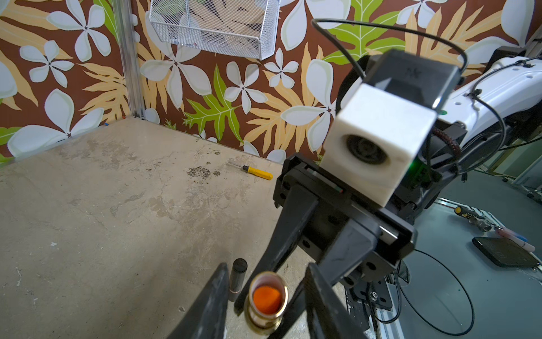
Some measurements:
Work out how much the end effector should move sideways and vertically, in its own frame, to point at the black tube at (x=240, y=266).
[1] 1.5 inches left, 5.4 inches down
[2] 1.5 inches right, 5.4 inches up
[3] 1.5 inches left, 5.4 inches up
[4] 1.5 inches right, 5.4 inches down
1
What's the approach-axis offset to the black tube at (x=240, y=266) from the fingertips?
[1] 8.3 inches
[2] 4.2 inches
2
